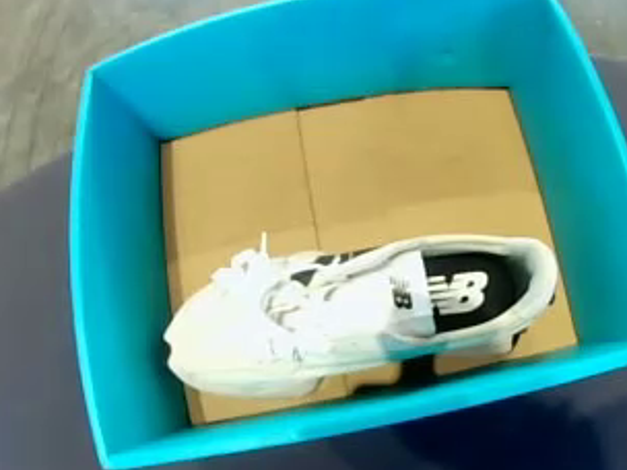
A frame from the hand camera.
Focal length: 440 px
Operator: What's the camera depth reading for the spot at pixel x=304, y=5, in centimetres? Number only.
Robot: 29.9
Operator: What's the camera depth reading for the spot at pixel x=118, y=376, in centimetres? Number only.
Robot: 26.9
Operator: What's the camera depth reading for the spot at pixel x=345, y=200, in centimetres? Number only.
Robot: 38.8
